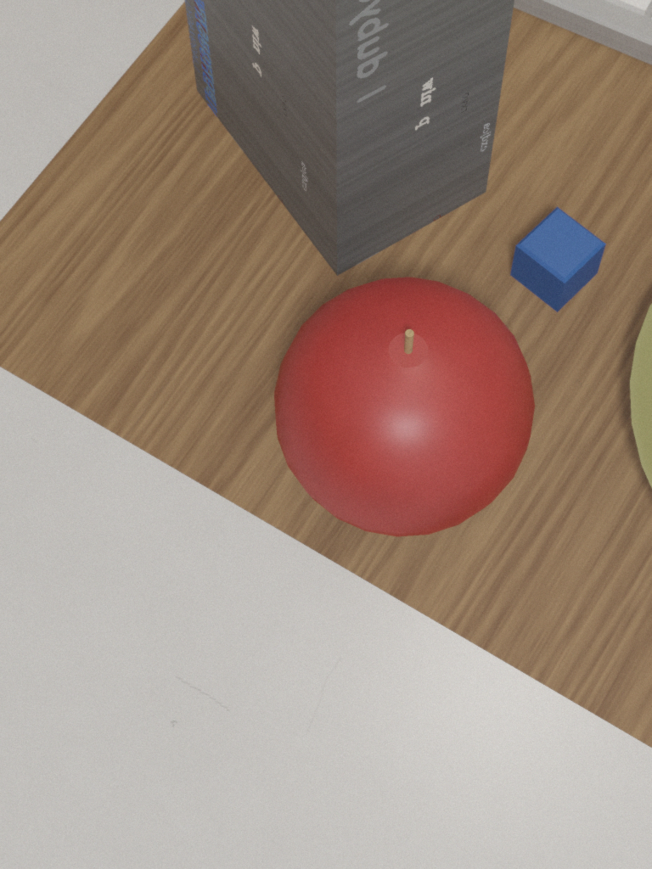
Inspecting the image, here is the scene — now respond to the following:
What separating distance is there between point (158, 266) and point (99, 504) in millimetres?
92

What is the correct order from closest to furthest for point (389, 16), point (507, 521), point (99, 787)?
point (389, 16)
point (99, 787)
point (507, 521)

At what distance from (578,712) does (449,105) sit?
195 millimetres

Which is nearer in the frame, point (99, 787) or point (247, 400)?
point (99, 787)

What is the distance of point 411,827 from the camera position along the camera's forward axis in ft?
1.528

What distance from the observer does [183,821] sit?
467 millimetres

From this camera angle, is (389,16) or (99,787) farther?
(99,787)

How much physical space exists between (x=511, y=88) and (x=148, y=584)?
0.763 ft

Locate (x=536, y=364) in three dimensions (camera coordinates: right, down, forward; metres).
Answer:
(0.072, -0.024, 0.531)

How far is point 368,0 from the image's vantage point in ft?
1.394

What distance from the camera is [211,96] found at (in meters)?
0.567

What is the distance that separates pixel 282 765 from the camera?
474 mm

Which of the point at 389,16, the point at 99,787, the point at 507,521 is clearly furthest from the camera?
the point at 507,521

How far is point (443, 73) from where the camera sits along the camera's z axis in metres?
0.478

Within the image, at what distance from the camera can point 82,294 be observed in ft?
1.787

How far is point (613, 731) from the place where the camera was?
0.478 m

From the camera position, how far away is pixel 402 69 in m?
0.463

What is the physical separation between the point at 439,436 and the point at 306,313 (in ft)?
0.364

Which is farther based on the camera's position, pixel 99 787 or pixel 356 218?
pixel 356 218

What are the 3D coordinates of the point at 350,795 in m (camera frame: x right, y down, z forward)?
(0.007, 0.109, 0.470)

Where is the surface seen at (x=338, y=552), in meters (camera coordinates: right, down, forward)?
(0.004, 0.038, 0.503)

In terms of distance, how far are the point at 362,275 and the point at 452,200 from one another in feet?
0.138

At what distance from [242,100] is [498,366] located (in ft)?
0.486
